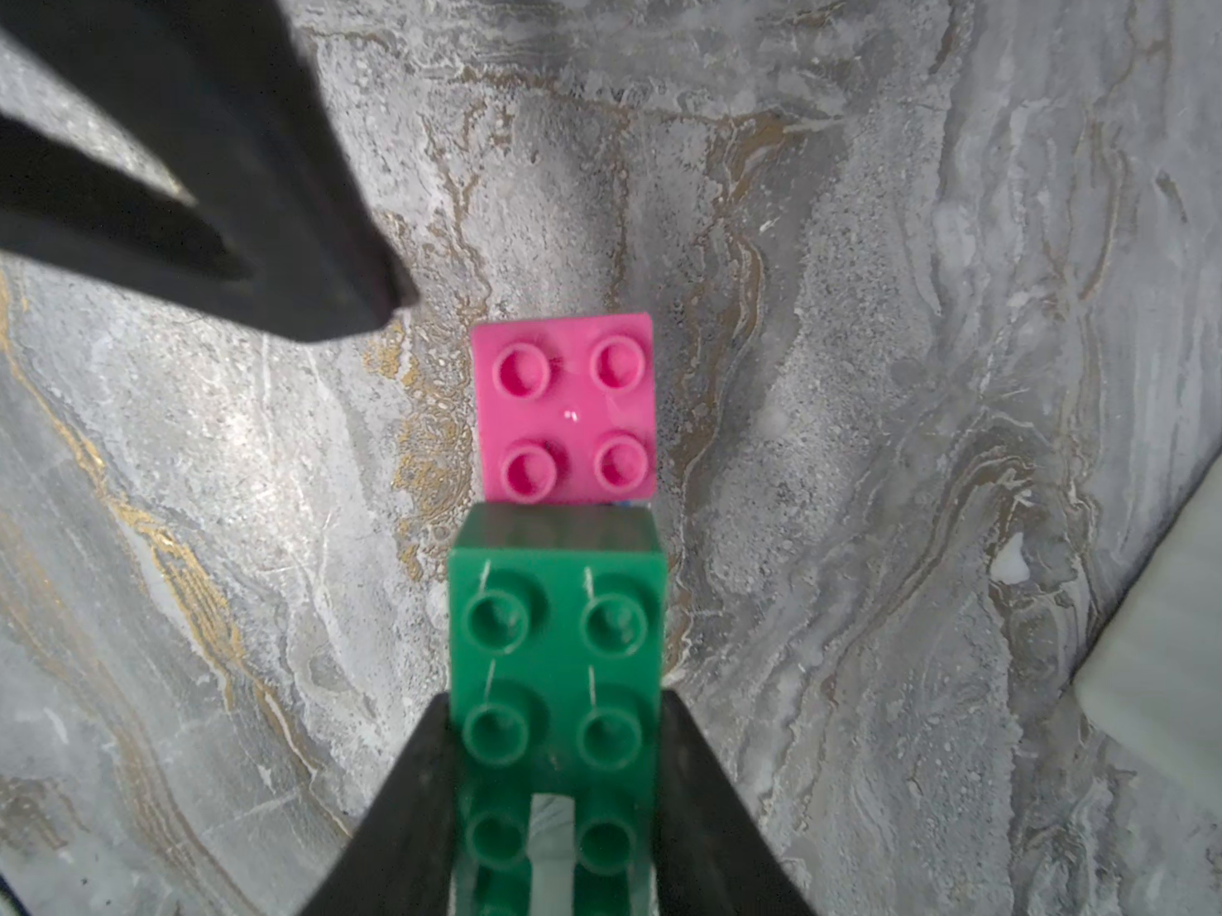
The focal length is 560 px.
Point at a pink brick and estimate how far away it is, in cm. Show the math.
Pixel: (562, 407)
Edge pixels: (476, 414), (655, 407)
Span in pixels = sqrt((655 - 476)^2 + (414 - 407)^2) = 179 px
True span: about 2.9 cm
Distance = focal length * true span / span in pixels = 560 * 2.9 / 179 = 9.1 cm
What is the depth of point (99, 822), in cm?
19.6
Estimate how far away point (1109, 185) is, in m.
0.22
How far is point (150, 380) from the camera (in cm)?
17.4
